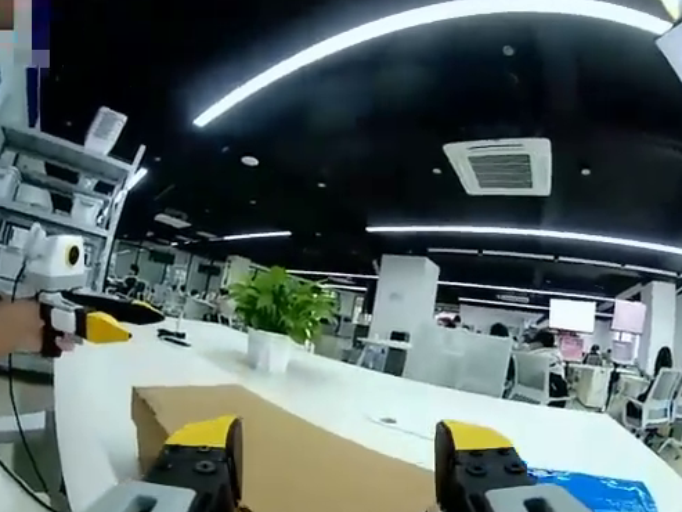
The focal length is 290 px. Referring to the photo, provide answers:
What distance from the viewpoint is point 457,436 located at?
78mm

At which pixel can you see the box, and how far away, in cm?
[306, 487], 14.3 cm

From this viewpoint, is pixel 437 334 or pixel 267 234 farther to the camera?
pixel 267 234

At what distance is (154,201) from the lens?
4738mm

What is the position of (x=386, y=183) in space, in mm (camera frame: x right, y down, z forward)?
(551, -885, 3429)

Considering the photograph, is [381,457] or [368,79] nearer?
[381,457]

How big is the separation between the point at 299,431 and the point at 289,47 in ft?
7.750

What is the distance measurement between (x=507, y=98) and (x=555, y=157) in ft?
2.772

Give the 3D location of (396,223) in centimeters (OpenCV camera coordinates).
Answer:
(85.3, -51.1, 444.1)

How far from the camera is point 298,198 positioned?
4232mm

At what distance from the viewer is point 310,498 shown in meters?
0.130

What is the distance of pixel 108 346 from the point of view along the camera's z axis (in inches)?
22.86

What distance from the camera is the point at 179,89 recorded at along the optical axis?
217.0 centimetres

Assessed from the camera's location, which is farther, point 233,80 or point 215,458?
point 233,80

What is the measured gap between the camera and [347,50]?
5.753 ft

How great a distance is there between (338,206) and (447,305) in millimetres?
2995

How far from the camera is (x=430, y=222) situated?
4.164 meters

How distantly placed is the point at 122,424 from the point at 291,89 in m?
2.587
